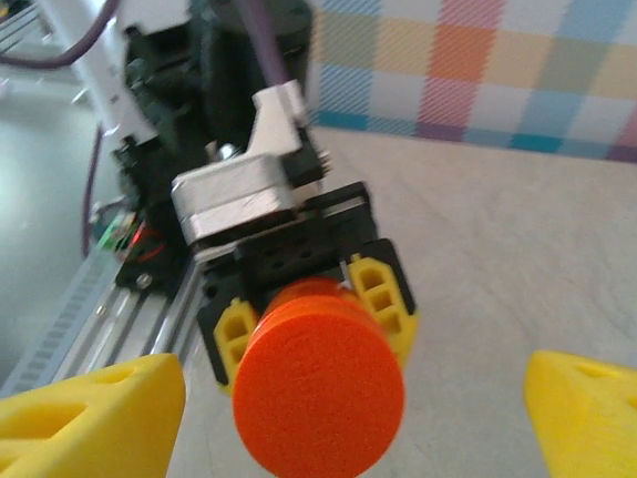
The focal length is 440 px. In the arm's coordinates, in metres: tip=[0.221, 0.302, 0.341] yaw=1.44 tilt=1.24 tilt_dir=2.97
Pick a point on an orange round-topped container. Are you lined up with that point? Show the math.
Orange round-topped container: pixel (318, 394)
Going straight down, the gripper lands at: (340, 432)
Gap right in the picture ≈ -0.007 m
Gap up in the picture ≈ 0.007 m
Picture right, in the arm's axes = (cos(yaw), sin(yaw)) = (cos(1.44), sin(1.44)) = (0.130, 0.991)
Picture up, in the arm's axes = (-sin(yaw), cos(yaw)) = (-0.991, 0.130)
Move = gap right × picture right + gap up × picture up = -0.007 × (0.130, 0.991) + 0.007 × (-0.991, 0.130) = (-0.008, -0.006) m
Goal = tip + move = (0.221, 0.302) + (-0.008, -0.006) = (0.213, 0.296) m
Distance to move = √((-0.008)² + (-0.006)²) = 0.010 m
Lined up (within 0.02 m)? 0.010 < 0.02, so yes
